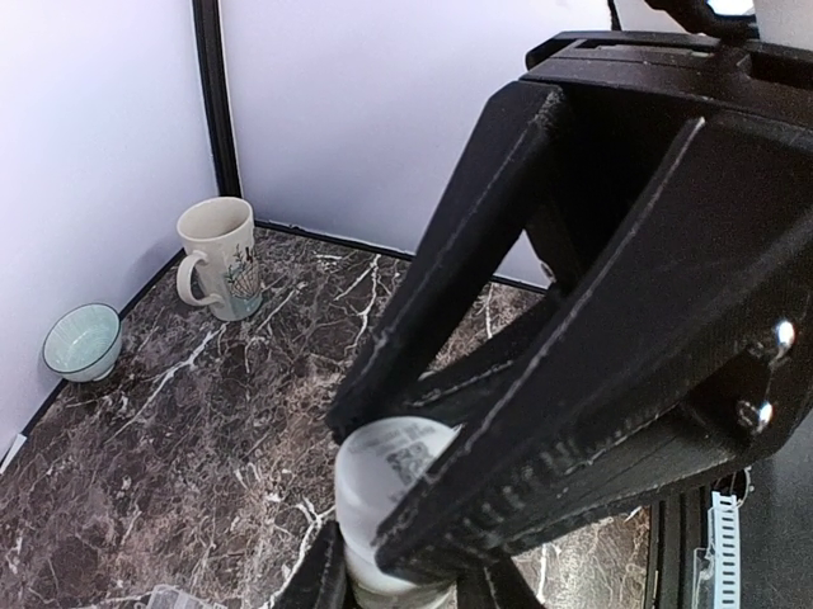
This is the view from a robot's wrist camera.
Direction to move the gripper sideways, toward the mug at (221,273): left.
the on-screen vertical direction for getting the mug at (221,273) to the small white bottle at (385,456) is down
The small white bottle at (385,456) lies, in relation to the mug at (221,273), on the right side of it in the image.
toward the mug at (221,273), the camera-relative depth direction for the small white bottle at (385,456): farther
